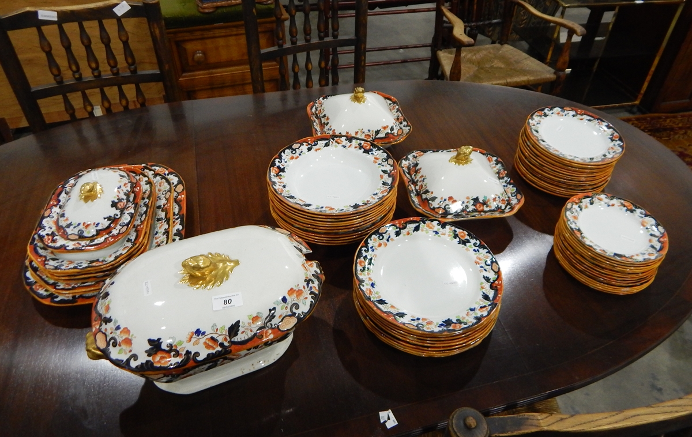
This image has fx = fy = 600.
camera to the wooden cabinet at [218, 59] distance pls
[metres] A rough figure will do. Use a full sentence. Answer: The wooden cabinet at [218, 59] has a depth from the camera of 2.54 metres.
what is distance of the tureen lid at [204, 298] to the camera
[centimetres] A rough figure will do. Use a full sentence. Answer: The distance between the lens and the tureen lid at [204, 298] is 85 centimetres.
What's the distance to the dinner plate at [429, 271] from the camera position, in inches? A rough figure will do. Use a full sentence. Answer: The range from the camera to the dinner plate at [429, 271] is 41 inches.
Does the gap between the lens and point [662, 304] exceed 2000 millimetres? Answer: No
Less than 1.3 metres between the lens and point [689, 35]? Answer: No
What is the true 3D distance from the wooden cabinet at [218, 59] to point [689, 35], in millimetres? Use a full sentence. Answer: Measured in 3D, the distance from the wooden cabinet at [218, 59] to point [689, 35] is 1961 millimetres.
